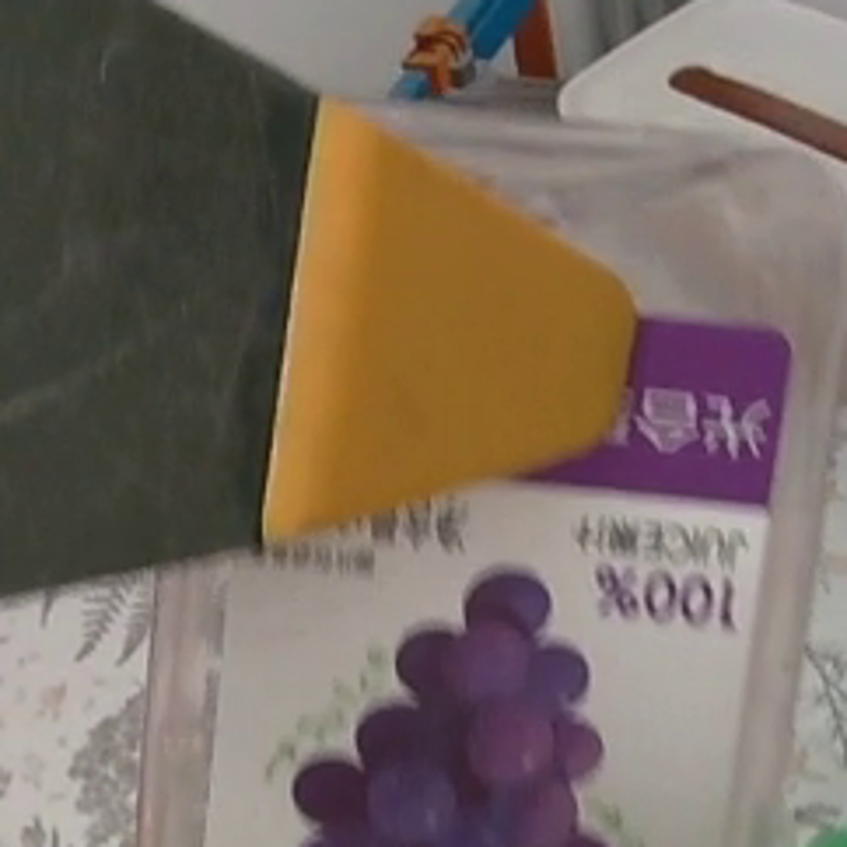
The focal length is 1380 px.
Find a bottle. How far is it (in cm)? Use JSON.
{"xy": [470, 736], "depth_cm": 13.8}
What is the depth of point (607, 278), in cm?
12.8
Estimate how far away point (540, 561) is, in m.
0.136
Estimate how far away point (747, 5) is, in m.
0.648
